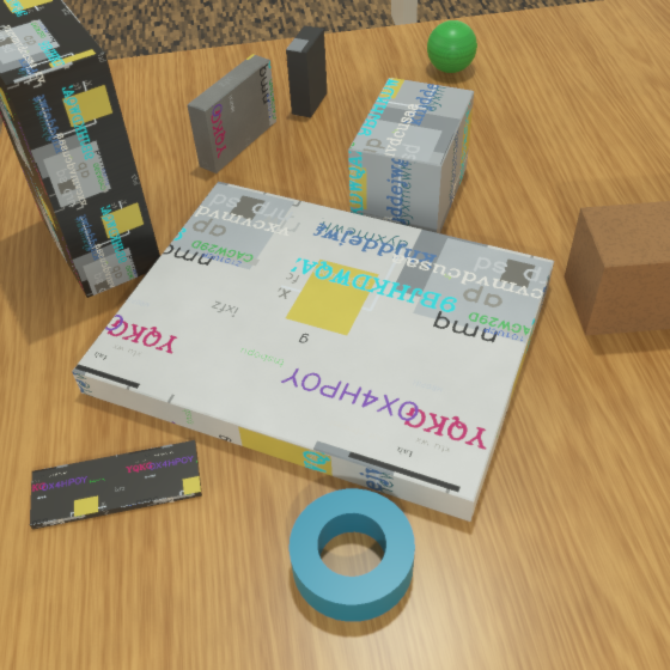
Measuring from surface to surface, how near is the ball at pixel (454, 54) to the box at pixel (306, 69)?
around 8 centimetres
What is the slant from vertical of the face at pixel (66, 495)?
around 90°
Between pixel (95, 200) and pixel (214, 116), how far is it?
around 13 centimetres
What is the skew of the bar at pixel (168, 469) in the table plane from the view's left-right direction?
around 12°
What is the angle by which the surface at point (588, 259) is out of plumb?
around 0°
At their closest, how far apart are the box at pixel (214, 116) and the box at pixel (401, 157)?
around 9 centimetres
